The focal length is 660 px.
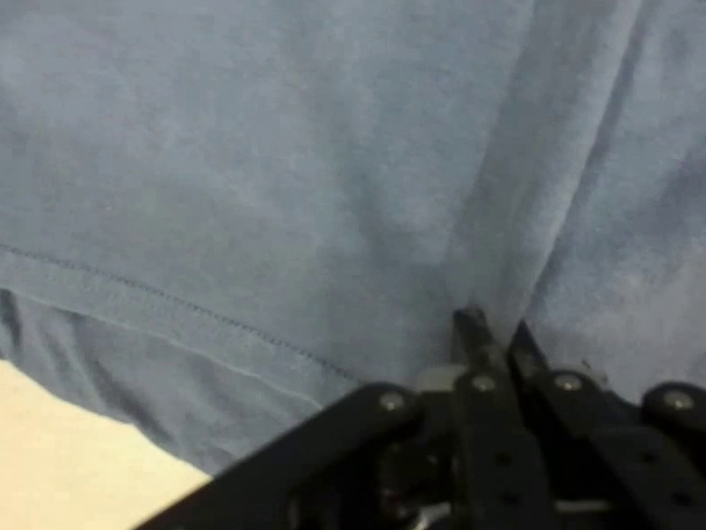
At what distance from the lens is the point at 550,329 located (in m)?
0.18

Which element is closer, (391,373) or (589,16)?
(589,16)

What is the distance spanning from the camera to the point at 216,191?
198mm

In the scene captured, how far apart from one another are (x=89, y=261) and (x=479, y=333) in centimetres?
12.6

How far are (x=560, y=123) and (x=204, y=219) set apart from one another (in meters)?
0.10

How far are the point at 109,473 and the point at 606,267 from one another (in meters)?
0.21

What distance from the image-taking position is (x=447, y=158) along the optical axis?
0.616ft

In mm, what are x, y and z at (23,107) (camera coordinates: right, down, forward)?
(-98, -47, 199)

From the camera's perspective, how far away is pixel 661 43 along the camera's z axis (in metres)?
0.17

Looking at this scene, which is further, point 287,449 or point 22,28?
point 22,28

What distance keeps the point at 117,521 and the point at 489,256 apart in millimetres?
202

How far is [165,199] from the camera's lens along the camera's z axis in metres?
0.20

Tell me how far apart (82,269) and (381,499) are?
131 mm

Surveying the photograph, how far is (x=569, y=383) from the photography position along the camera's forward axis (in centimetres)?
12.6

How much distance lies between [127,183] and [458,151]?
9.9 cm

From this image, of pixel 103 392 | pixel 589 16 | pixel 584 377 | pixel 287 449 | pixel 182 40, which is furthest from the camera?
pixel 103 392

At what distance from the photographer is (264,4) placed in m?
0.18

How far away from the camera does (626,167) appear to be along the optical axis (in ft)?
0.58

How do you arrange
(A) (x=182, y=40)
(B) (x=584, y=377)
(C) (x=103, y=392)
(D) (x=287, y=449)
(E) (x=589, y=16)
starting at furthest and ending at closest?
(C) (x=103, y=392)
(A) (x=182, y=40)
(E) (x=589, y=16)
(B) (x=584, y=377)
(D) (x=287, y=449)

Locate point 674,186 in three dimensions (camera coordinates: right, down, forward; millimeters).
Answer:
(87, -21, 179)

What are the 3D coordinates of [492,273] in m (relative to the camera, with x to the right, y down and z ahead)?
(0.038, 0.002, 0.181)

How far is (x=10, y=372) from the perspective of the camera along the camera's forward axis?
26.1cm
